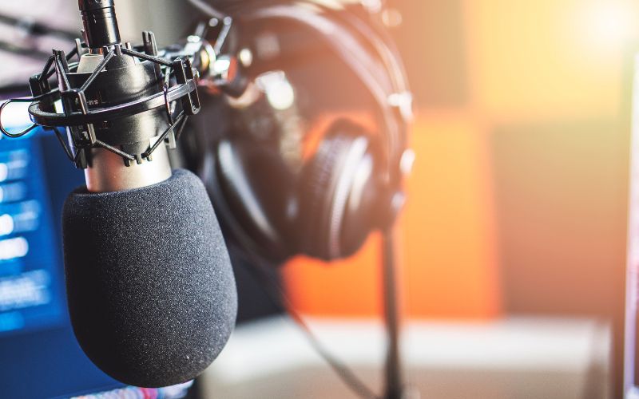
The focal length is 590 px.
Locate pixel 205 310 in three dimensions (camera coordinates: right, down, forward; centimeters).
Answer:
(-7, 7, 37)

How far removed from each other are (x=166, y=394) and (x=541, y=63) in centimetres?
83

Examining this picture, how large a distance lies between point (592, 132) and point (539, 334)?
0.38 m

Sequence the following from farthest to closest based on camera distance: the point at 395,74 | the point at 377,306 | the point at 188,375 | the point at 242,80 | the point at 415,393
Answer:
the point at 377,306
the point at 415,393
the point at 395,74
the point at 242,80
the point at 188,375

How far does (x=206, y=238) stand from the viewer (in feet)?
1.23

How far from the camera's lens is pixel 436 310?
4.07 feet

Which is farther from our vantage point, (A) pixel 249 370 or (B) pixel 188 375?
(A) pixel 249 370

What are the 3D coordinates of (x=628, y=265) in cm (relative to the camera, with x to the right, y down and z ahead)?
(31, 7, 60)

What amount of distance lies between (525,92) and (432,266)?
1.28 ft

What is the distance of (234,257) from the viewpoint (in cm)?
102

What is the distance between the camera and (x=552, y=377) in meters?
0.91

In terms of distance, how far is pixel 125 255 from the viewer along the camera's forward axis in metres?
0.35

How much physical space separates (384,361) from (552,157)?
19.5 inches

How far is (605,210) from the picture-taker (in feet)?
3.53

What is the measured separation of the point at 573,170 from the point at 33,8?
91 cm

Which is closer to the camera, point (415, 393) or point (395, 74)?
point (395, 74)

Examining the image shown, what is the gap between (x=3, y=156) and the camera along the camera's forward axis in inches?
26.4

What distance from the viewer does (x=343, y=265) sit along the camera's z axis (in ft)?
4.21

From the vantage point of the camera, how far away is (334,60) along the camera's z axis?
3.68 feet

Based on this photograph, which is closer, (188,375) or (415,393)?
(188,375)

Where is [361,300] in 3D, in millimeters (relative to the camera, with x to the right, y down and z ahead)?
(91, 219, 1285)

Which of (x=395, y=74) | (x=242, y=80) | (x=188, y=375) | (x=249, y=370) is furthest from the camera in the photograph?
(x=249, y=370)

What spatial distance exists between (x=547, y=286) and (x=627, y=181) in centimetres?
59
